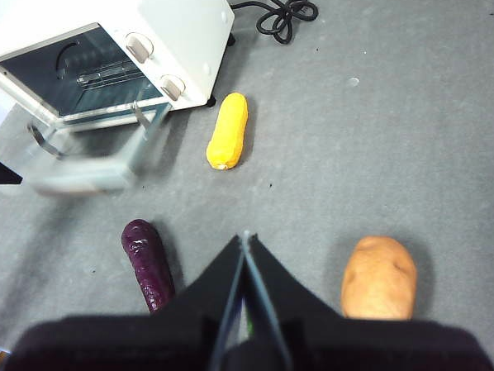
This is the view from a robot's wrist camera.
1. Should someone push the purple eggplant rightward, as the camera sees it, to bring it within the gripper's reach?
yes
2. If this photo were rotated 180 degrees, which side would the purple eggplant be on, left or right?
right
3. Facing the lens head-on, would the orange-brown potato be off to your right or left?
left
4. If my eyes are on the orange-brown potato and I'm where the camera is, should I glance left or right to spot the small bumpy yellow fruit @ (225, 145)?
left
